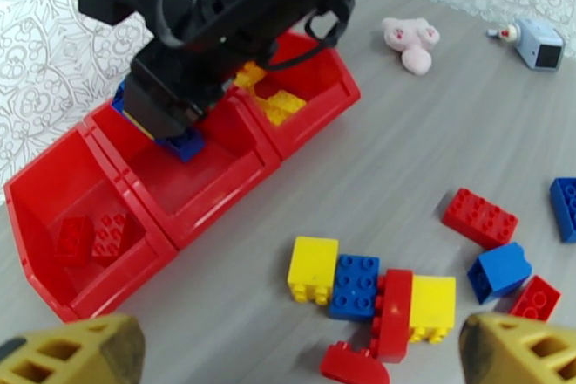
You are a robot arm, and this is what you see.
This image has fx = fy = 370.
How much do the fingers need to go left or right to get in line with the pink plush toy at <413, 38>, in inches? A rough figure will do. right: 6 inches
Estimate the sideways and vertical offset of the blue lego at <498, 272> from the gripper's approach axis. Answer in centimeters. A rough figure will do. right: 15 centimeters and down: 9 centimeters
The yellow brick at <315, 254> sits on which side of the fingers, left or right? right
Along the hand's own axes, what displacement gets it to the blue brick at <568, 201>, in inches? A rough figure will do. right: 10 inches, down: 3 inches and forward: 6 inches
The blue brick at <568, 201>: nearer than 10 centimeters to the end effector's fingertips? no
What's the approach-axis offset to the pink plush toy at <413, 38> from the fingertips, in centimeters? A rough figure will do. 41 centimeters
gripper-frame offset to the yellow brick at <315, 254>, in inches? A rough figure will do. right: 1 inch, down: 4 inches and forward: 6 inches
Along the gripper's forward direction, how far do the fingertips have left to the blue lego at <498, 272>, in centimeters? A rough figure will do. 11 centimeters
